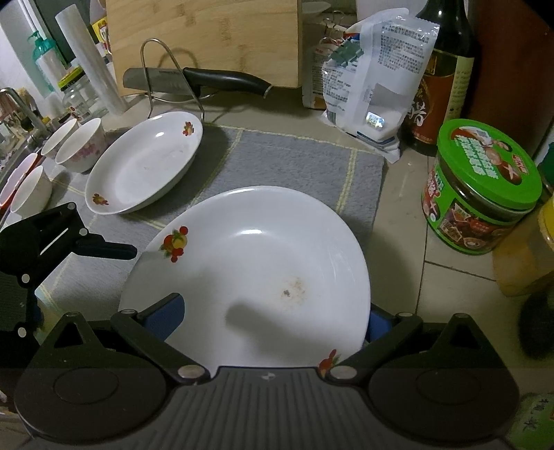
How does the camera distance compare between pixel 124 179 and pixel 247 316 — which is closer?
pixel 247 316

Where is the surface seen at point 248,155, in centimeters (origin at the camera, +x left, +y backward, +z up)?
(2.3, -28.5, 9.3)

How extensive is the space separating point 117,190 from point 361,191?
0.996 feet

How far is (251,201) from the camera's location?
0.17 meters

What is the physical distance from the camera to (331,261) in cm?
13.5

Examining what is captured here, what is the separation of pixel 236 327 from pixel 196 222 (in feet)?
0.25

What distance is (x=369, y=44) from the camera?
0.18 m

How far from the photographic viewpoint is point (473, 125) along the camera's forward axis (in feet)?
0.51

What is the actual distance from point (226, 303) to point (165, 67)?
0.35m

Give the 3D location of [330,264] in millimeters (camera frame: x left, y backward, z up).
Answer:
(-33, -135, -15)

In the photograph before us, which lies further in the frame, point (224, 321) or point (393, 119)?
point (393, 119)

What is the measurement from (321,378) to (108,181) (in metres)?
0.36

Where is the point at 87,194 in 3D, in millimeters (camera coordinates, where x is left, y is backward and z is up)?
(236, -270, 55)

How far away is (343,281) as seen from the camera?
0.412 ft

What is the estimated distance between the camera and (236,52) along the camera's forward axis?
0.26m

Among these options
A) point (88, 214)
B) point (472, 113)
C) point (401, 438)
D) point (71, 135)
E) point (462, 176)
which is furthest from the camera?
point (71, 135)

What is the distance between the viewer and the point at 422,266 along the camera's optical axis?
0.19 m

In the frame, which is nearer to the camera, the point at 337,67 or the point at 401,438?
the point at 401,438

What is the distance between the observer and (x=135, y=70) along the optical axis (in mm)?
311

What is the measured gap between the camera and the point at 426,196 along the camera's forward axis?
0.20 m

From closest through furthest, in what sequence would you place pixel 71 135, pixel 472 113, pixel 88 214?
pixel 472 113
pixel 88 214
pixel 71 135

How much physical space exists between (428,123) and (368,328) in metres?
0.22

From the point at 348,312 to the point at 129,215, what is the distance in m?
0.27
